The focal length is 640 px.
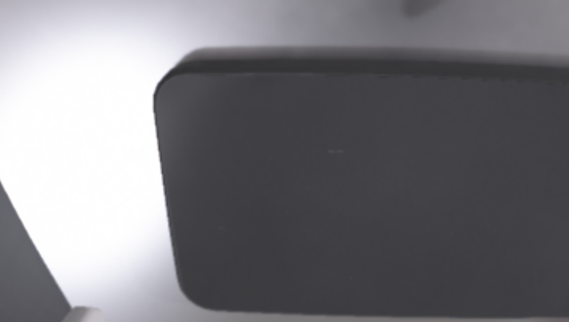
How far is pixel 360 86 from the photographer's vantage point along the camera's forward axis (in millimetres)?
151

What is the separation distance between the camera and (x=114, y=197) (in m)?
0.183

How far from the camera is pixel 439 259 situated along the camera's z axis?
0.167m

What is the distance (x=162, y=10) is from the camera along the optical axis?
6.23 inches

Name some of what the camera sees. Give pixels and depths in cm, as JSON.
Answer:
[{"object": "phone", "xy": [436, 187], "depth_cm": 15.9}]

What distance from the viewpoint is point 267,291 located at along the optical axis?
17.9 centimetres

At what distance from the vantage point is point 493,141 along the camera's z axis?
151mm

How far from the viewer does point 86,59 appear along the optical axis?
0.166m
